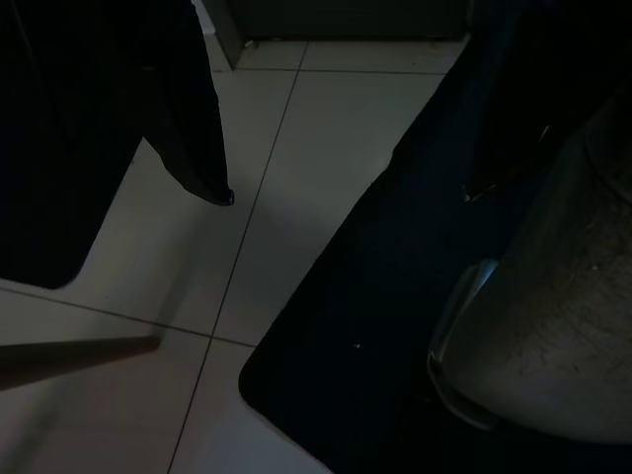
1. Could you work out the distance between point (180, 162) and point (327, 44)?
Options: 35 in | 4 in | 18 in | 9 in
35 in
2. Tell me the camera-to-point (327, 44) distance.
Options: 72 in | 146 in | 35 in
35 in
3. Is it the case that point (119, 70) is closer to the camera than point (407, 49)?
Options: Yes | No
Yes
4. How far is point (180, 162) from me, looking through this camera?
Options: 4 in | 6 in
4 in
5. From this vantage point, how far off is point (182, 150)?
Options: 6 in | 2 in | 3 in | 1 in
3 in
